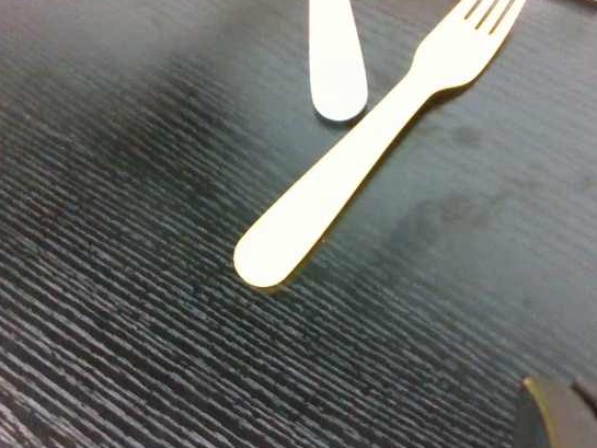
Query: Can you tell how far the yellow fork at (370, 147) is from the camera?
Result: Looks like 271 mm.
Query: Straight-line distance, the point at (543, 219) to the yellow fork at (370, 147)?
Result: About 74 mm apart.
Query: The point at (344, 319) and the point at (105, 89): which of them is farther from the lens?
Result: My answer is the point at (105, 89).
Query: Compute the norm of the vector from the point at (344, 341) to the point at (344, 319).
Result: I get 8 mm.
